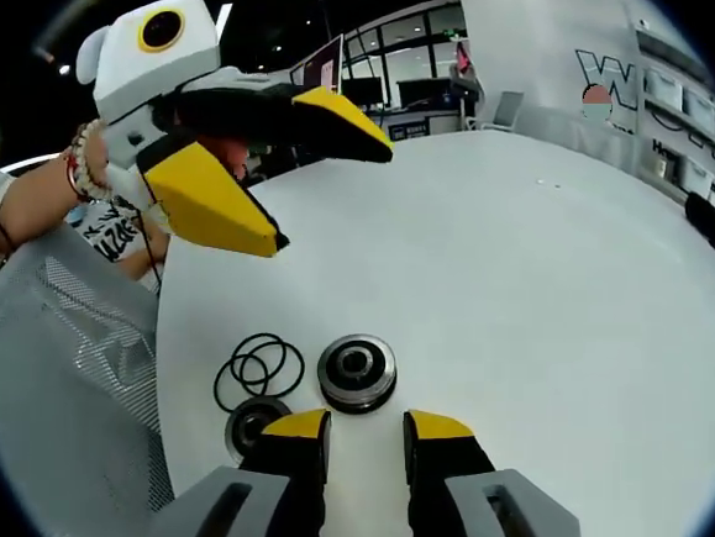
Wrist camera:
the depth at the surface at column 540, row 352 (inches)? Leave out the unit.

5.2

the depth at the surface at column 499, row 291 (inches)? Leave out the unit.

7.1

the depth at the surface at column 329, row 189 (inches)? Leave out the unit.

16.3

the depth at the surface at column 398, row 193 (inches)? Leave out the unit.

14.1

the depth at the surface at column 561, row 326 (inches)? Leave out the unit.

5.6

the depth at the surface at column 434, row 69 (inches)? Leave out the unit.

97.8

